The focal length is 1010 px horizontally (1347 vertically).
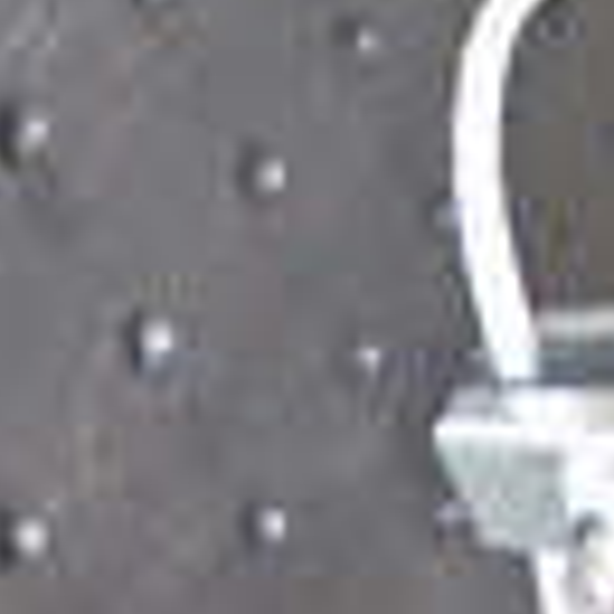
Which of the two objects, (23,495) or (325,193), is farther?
(325,193)

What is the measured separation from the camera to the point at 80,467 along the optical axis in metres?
0.110

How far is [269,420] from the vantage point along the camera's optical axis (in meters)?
0.127

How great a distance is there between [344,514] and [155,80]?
50mm

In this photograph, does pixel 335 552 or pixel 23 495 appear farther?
pixel 335 552

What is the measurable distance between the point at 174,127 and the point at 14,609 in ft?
0.154

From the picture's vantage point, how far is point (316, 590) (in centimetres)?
13.0

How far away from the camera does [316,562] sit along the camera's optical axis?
0.130 m

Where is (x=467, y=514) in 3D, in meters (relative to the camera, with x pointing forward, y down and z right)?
(0.149, 0.023, 0.024)

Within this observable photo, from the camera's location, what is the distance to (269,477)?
0.126m

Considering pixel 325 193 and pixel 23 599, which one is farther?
pixel 325 193

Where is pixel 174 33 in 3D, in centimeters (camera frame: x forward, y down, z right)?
(12.2, -2.5, -1.6)

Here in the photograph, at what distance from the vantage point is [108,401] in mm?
113

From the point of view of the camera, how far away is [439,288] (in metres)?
0.148

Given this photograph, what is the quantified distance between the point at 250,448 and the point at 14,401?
0.104ft

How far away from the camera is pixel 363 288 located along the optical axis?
0.455ft

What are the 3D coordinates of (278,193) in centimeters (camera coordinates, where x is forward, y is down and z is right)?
(13.2, -1.1, -0.4)

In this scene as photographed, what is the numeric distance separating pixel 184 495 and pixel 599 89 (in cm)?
10.4

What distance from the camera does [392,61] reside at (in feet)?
0.478
